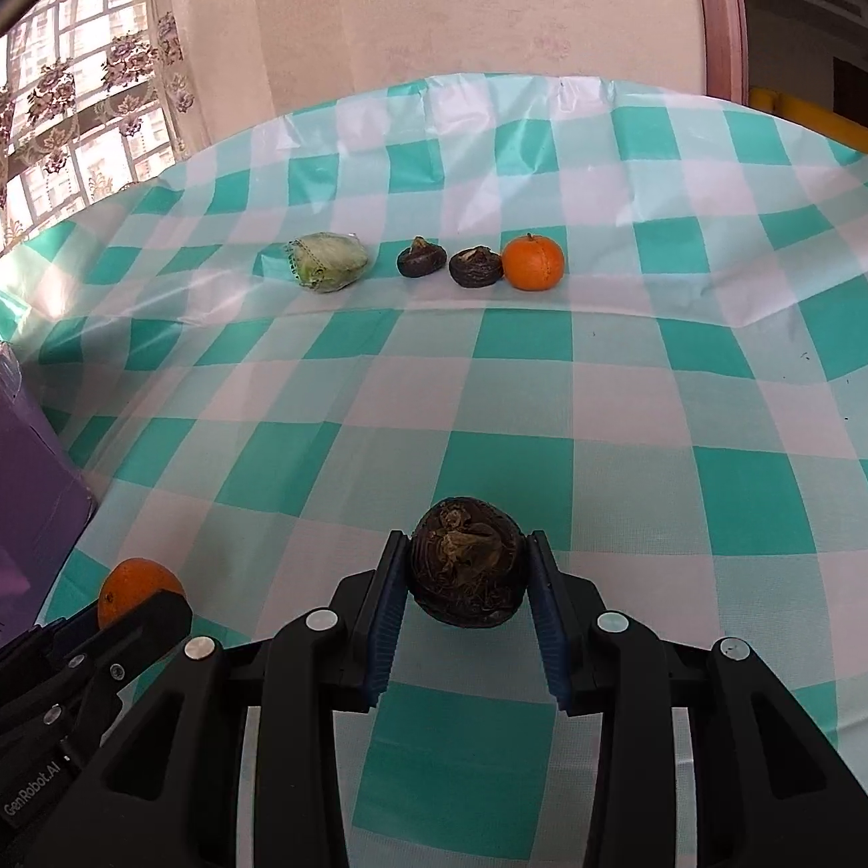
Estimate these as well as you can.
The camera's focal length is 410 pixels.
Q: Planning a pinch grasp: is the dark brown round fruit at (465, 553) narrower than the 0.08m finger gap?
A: yes
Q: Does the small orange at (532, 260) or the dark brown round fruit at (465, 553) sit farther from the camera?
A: small orange
